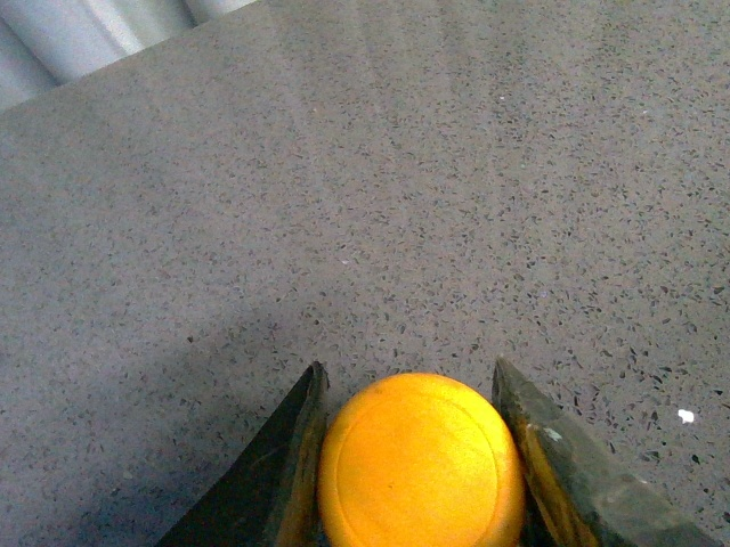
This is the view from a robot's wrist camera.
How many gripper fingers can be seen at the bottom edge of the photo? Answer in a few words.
Two fingers
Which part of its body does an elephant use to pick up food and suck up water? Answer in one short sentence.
An elephant uses its trunk.
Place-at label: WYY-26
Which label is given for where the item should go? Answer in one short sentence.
The item should go to WYY-26.
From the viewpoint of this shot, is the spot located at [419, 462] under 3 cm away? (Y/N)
N
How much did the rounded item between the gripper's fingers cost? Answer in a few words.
Can't tell from the photo
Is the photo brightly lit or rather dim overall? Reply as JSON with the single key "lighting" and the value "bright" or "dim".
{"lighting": "dim"}
